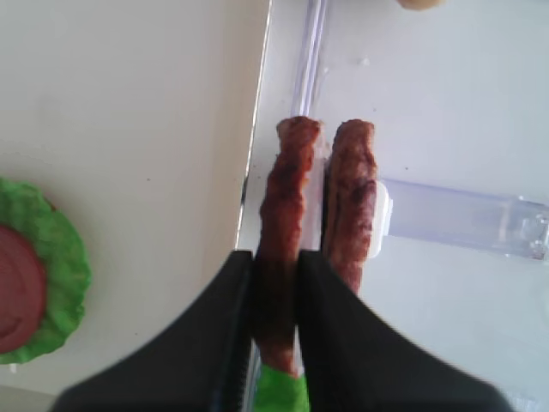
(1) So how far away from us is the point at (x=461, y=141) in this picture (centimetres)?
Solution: approx. 24.9 cm
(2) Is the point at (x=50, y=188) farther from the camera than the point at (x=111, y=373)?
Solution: yep
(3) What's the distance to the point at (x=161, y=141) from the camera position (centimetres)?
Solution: approx. 25.4 cm
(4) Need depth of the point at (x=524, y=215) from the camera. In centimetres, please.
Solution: approx. 25.3 cm
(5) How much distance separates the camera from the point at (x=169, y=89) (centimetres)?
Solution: approx. 25.0 cm
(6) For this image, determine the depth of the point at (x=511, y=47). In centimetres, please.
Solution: approx. 23.9 cm
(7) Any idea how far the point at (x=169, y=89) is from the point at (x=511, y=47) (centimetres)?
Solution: approx. 19.8 cm
